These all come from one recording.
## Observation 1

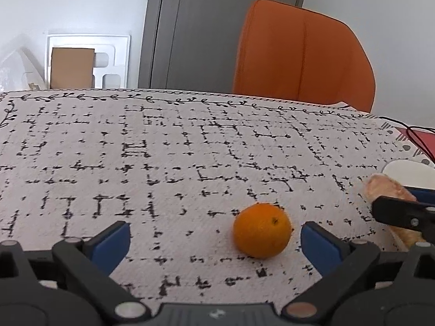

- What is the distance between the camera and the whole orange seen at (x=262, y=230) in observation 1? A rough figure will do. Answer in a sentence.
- From the lens, the whole orange seen at (x=262, y=230) in observation 1 is about 0.19 m away.
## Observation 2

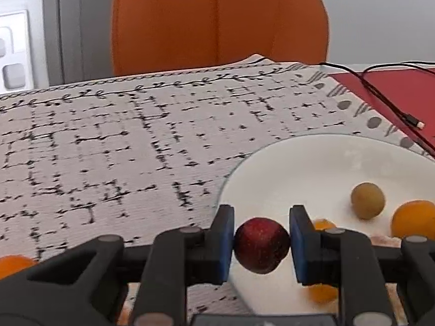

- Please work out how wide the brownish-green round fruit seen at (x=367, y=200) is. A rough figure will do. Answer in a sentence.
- The width of the brownish-green round fruit seen at (x=367, y=200) is 0.03 m.
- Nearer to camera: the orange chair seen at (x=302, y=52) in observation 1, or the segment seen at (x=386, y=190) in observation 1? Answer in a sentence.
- Comparing the orange chair seen at (x=302, y=52) in observation 1 and the segment seen at (x=386, y=190) in observation 1, the smaller distance from the camera belongs to the segment.
